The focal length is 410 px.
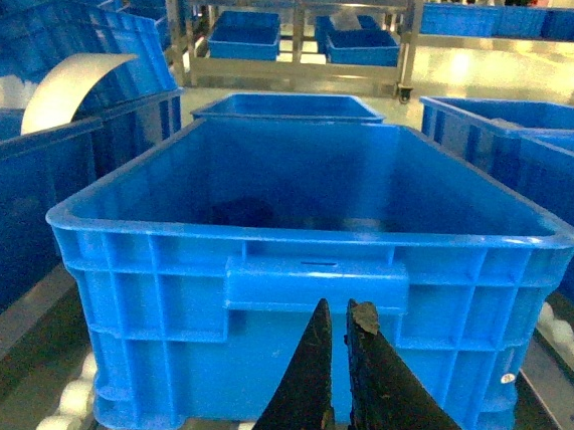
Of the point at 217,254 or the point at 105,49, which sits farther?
the point at 105,49

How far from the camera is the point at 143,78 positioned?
0.83 meters

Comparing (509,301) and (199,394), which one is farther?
(199,394)

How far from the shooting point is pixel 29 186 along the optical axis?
17.81 inches

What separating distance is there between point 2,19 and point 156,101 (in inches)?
10.80

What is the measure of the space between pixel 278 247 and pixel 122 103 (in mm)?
580

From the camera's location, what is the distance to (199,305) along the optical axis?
9.63 inches

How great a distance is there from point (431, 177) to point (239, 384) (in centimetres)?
31.9

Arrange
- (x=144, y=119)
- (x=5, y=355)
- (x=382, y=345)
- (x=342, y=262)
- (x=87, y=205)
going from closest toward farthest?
(x=382, y=345) → (x=342, y=262) → (x=87, y=205) → (x=5, y=355) → (x=144, y=119)

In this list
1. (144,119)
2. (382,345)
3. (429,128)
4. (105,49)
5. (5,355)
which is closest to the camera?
(382,345)

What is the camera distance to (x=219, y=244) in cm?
22.6

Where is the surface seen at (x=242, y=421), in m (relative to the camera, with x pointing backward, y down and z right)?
(-0.293, 0.151, -0.032)

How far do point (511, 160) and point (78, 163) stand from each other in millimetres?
612

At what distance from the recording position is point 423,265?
0.23 meters

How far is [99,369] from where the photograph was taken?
0.890 feet

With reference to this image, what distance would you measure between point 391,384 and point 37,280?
1.651ft

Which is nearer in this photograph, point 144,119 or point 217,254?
point 217,254

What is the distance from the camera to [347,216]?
652 mm

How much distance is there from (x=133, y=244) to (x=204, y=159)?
0.39 m

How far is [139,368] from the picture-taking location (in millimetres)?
265

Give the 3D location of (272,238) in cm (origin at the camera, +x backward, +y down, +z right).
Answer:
(-21.8, 1.3, -0.7)

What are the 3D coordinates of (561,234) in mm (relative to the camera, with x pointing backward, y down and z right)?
(-234, 12, 163)

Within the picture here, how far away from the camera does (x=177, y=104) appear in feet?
3.26
